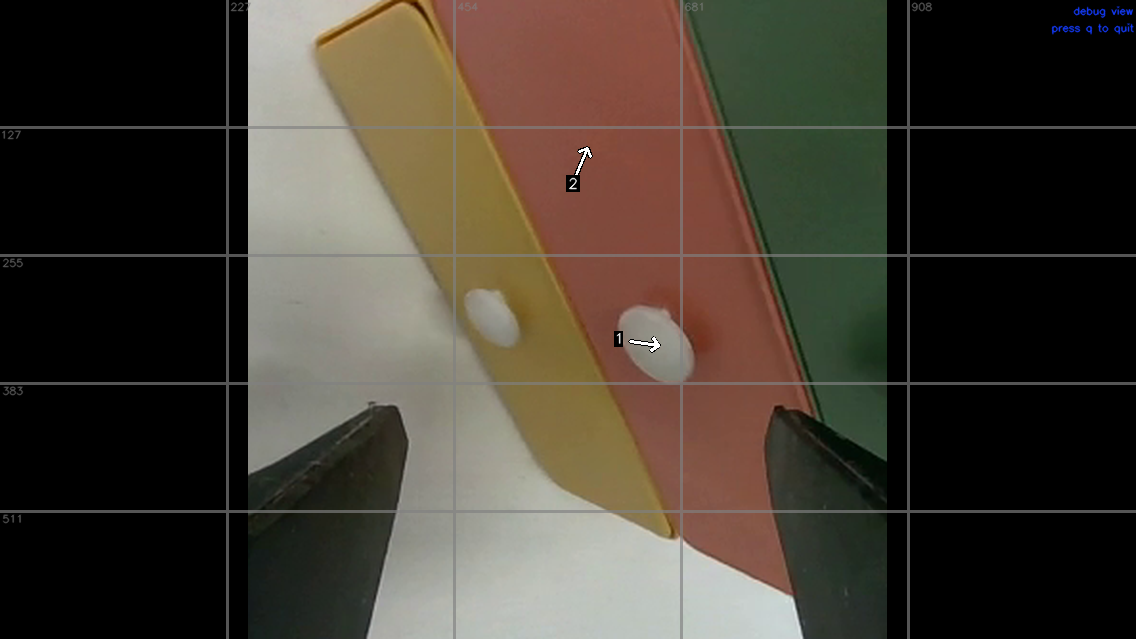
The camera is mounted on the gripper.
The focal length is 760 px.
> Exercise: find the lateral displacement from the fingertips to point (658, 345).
Right 1.8 cm.
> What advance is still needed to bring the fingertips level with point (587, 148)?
4.9 cm.
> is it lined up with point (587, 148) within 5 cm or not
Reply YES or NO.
YES.
